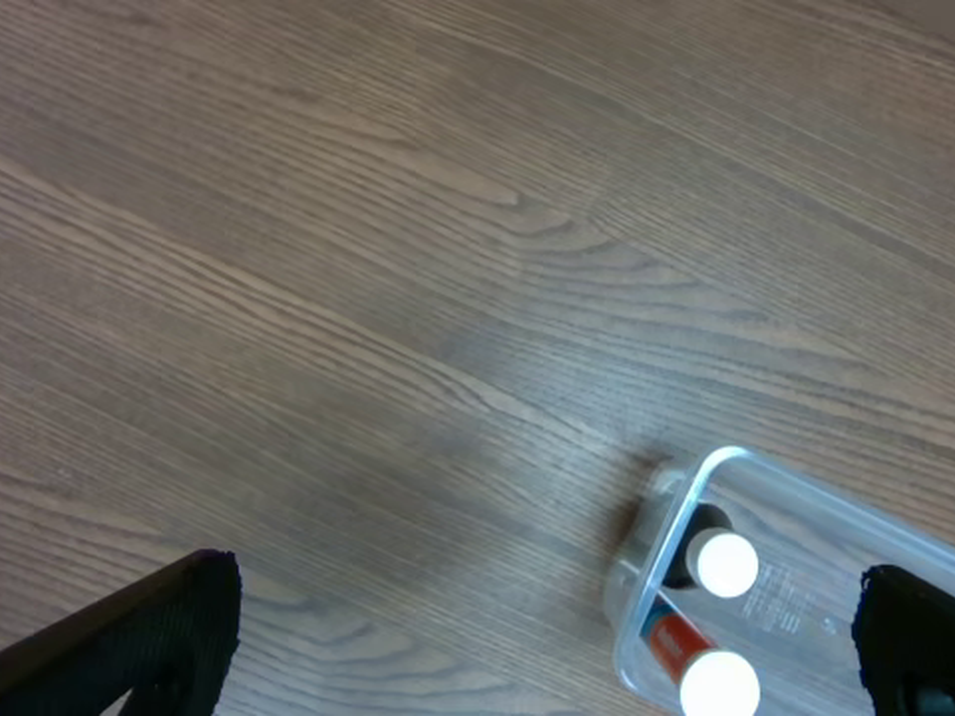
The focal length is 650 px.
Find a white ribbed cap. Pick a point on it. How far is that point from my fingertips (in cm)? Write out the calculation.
Where the fingertips would meet: pixel (539, 588), depth ≈ 9.5 cm
White ribbed cap: pixel (717, 683), depth ≈ 27.3 cm
Forward = object depth - fingertip depth = 27.3 - 9.5 = 17.8 cm
Right of the fingertips ≈ 7.4 cm
Down from the fingertips ≈ 10.4 cm
Straight-line distance = sqrt(forward^2 + right^2 + down^2) = sqrt(17.8^2 + 7.4^2 + 10.4^2) = 21.9 cm
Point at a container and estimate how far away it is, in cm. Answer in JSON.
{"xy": [824, 537], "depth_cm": 42.8}
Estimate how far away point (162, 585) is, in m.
0.079
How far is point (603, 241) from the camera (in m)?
0.430
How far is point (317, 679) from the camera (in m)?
0.381
